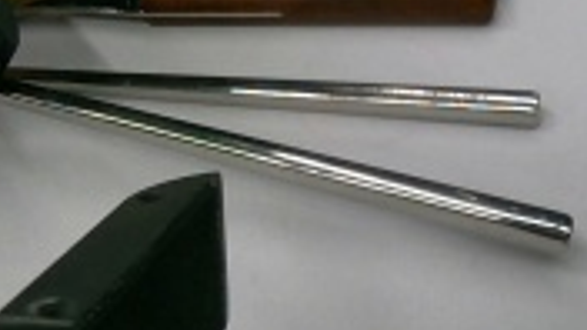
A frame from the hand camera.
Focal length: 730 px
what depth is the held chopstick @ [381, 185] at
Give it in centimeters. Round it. ~16 centimeters
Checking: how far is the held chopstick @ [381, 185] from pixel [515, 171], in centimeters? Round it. ~3 centimeters
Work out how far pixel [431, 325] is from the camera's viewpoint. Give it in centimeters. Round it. ~14 centimeters
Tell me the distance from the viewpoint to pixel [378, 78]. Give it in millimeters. ~184 millimeters
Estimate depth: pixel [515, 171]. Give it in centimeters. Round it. ~16 centimeters
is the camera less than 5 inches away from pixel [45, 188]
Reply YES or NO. NO
